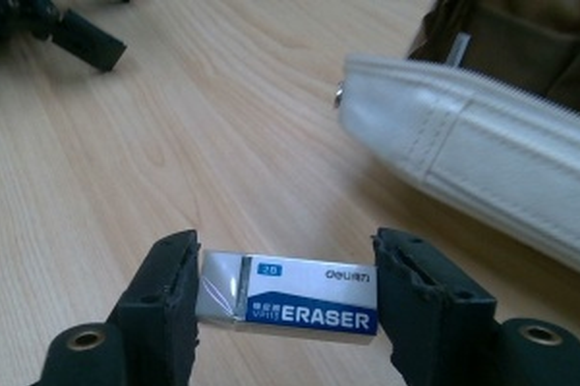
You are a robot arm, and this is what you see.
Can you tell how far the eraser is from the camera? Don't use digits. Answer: three inches
